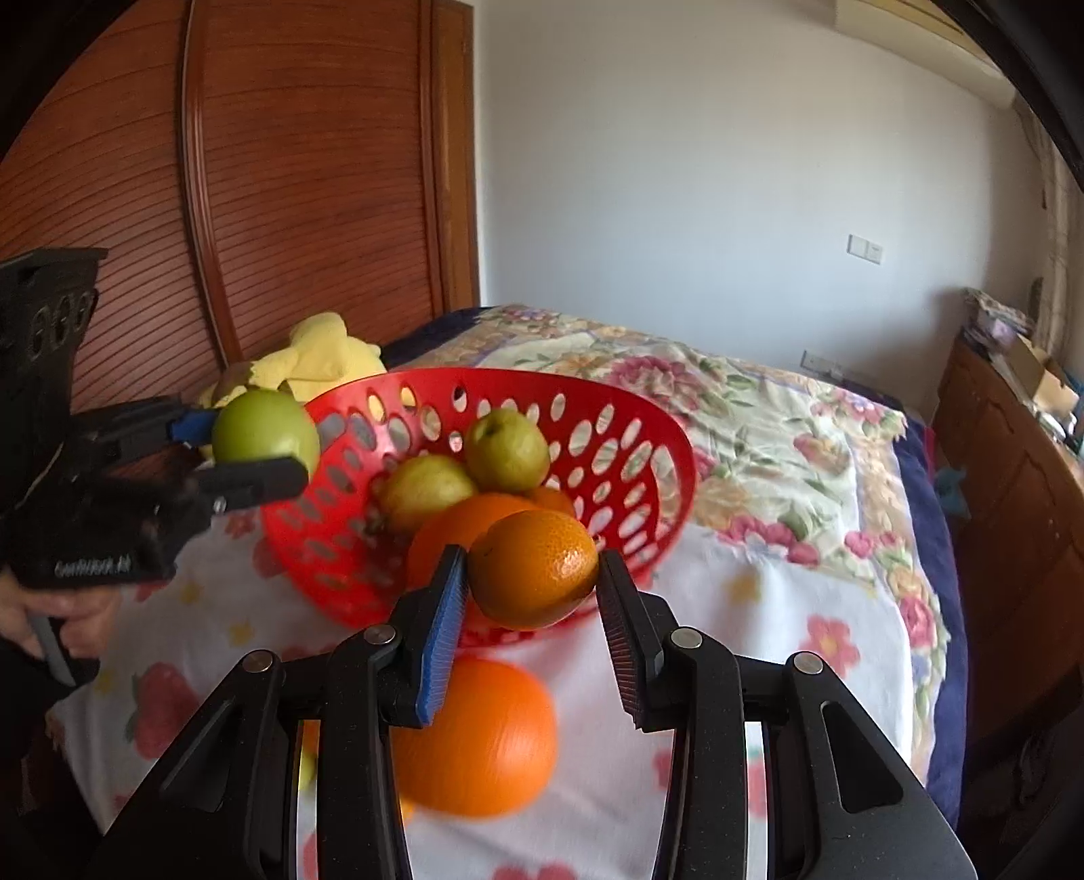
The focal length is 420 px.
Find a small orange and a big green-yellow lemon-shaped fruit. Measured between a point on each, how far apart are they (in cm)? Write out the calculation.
Small orange: at (532, 566), depth ≈ 10.6 cm
Big green-yellow lemon-shaped fruit: at (506, 450), depth ≈ 26.6 cm
Difference across the image ≈ 3.4 cm
Depth difference = 26.6 - 10.6 = 16.0 cm
Straight-line distance = √(difference across the image² + depth difference²) = √(3.4² + 16.0²) = 16.4 cm
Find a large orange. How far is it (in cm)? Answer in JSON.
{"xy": [487, 756], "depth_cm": 12.3}
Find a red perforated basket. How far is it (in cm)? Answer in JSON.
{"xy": [618, 456], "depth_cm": 28.2}
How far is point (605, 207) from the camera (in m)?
1.74
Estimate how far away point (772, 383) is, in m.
1.03
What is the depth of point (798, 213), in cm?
129.8
